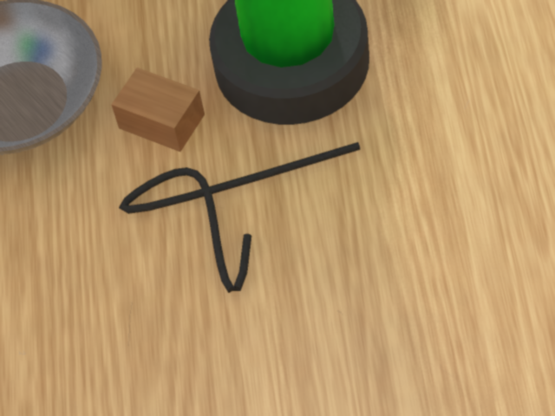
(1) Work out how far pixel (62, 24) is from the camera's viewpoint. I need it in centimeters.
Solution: Roughly 94.2cm from the viewpoint.
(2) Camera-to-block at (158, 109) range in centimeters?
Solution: Looks like 89.8cm.
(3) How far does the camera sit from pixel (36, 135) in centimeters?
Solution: 92.2cm, roughly.
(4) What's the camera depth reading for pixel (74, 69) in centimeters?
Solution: Roughly 94.0cm from the viewpoint.
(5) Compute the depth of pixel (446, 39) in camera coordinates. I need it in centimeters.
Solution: That's 93.9cm.
